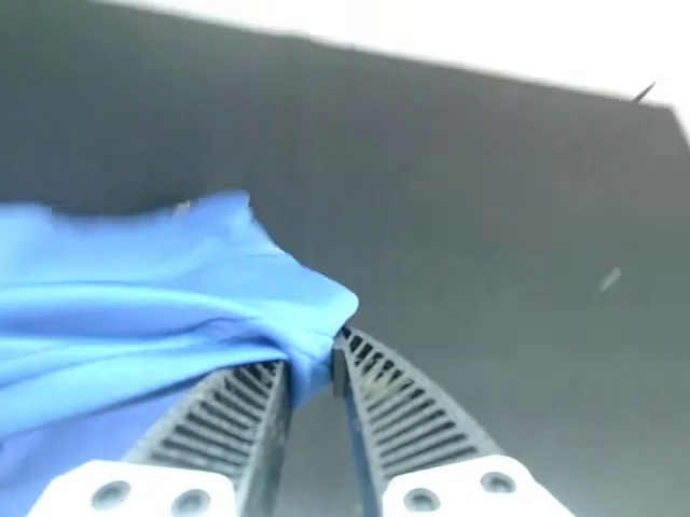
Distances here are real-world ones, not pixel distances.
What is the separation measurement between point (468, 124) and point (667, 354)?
243 mm

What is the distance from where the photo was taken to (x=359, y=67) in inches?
16.03

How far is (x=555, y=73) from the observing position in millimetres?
488

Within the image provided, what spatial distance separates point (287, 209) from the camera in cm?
33.5

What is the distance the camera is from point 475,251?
367mm

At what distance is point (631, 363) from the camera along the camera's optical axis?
14.47 inches

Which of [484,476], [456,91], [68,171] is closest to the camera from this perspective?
[484,476]

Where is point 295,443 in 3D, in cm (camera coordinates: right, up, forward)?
(-3.5, -10.6, 28.0)

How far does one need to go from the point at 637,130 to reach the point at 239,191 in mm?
391

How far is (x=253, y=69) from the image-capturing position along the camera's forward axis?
37.5cm

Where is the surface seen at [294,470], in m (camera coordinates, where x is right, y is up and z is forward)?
(-0.035, -0.119, 0.274)

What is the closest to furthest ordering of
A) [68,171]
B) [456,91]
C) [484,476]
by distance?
[484,476] → [68,171] → [456,91]

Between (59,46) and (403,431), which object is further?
(59,46)

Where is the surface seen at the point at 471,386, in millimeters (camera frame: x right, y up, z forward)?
(76, -85, 324)

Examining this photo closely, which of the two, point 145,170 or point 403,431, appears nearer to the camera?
point 403,431

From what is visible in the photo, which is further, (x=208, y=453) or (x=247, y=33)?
(x=247, y=33)

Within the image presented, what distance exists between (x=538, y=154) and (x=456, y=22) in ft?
0.46

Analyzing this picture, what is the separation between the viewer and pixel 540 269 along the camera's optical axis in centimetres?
37.8

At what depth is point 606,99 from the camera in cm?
48.3

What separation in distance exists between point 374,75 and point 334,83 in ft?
0.12

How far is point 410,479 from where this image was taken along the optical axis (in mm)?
77

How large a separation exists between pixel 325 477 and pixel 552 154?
32.7cm

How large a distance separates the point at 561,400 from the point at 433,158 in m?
0.20
